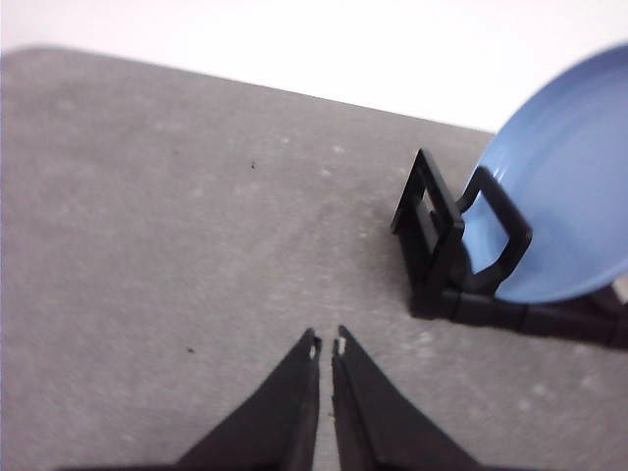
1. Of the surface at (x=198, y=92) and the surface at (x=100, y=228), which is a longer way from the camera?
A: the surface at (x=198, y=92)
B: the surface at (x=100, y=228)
A
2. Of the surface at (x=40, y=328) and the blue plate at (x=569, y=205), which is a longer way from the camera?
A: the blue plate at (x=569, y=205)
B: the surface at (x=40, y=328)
A
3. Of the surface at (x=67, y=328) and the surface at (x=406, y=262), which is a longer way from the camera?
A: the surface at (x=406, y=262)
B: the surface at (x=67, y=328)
A
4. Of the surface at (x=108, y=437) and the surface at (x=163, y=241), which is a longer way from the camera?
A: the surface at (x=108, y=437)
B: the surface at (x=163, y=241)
B
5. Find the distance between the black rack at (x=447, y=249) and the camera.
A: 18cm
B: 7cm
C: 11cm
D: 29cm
D
